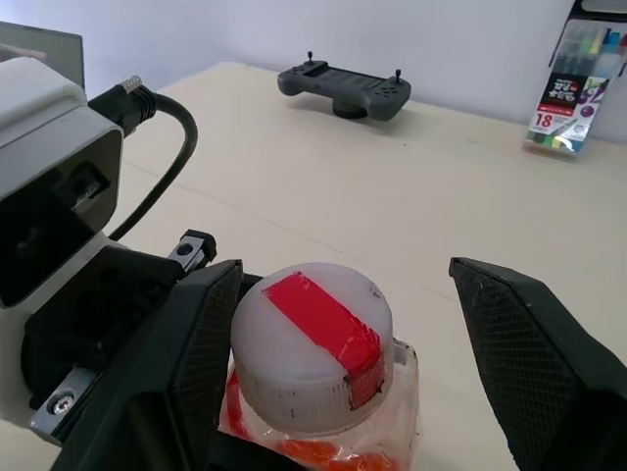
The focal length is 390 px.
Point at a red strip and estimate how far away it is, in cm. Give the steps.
Location: (323, 319)
Edges: (290, 274), (378, 388)
Size in the image = √((378 − 290)² + (388 − 274)²) = 144 px
Actual size ≈ 3.5 cm
Depth = focal length × actual size / size in the image = 390 × 3.5 / 144 = 9.5 cm
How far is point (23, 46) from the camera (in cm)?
89.7
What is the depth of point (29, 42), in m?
0.888
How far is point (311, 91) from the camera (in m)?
0.608
